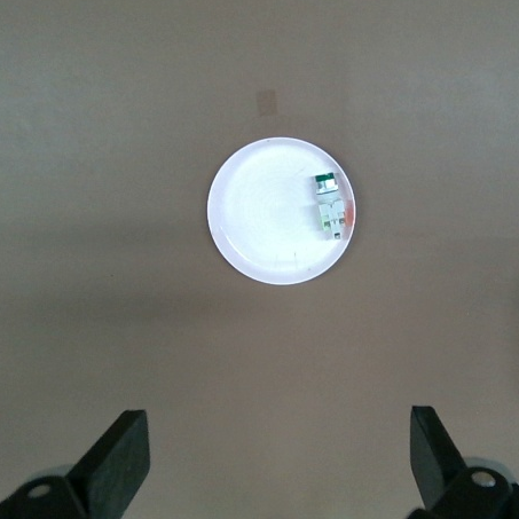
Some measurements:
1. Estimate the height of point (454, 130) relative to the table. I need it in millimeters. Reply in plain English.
It's 0 millimeters up.
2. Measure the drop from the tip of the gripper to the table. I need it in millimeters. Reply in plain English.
The tips are 422 millimeters up.
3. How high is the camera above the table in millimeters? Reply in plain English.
It's 571 millimeters up.
